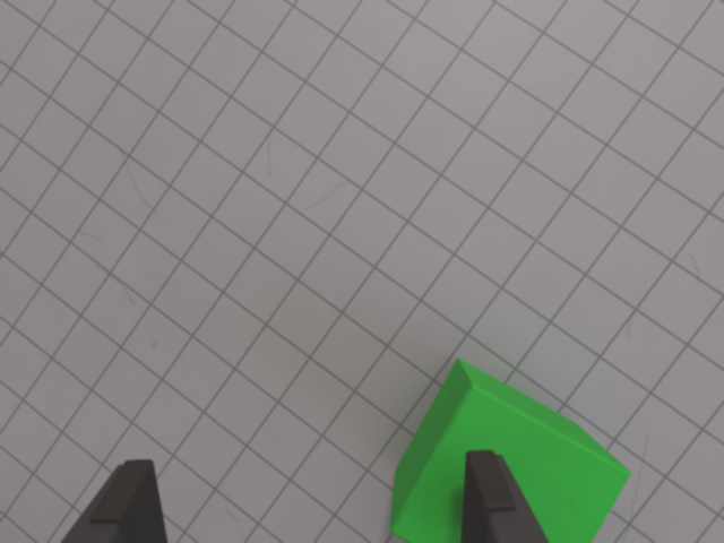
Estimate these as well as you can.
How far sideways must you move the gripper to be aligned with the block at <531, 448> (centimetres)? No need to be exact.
right: 5 centimetres

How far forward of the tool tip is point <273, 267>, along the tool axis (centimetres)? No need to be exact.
about 7 centimetres

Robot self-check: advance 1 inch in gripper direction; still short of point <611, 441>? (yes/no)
yes

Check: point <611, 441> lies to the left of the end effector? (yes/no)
no

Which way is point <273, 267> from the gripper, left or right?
left

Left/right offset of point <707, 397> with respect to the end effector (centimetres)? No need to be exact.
right: 11 centimetres

